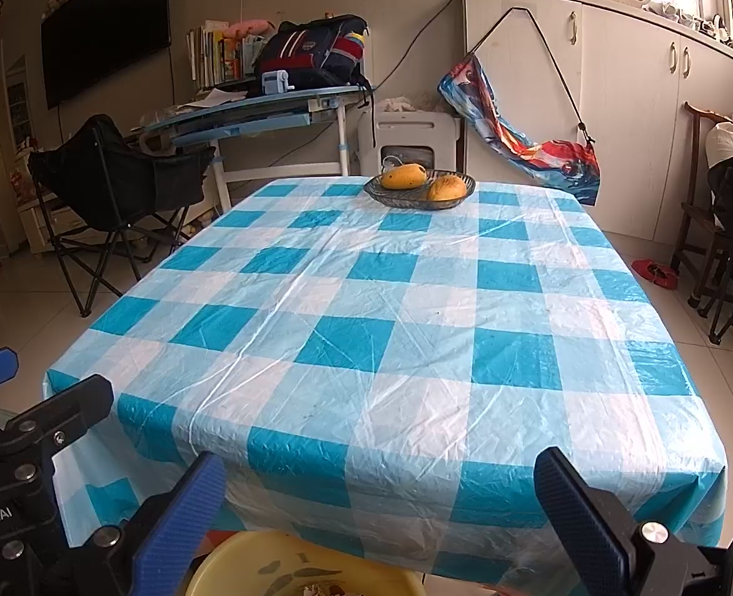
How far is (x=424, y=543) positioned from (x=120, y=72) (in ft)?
7.996

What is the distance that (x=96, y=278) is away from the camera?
1.051 meters

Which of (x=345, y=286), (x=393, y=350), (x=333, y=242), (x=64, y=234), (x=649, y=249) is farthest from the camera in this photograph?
(x=649, y=249)

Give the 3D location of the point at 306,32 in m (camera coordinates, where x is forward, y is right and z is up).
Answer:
(1.038, -0.200, 0.885)

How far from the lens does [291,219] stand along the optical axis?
0.464 m

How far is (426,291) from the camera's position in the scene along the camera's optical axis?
0.298 m

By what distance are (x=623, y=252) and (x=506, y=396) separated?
4.679 ft

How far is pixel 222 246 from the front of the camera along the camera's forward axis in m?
0.410

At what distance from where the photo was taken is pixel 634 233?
120.8cm

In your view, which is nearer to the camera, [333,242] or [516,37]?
[333,242]

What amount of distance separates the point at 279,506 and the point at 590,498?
0.652 ft

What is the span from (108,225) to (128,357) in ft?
3.162

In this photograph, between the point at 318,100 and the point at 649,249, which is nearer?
the point at 318,100

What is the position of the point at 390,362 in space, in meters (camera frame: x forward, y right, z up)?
(0.227, 0.014, -0.038)

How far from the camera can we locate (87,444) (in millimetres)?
243

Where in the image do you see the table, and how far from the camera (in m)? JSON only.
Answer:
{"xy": [412, 336], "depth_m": 0.249}

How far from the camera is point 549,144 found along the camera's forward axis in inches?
44.18

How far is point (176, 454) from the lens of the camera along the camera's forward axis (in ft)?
0.669
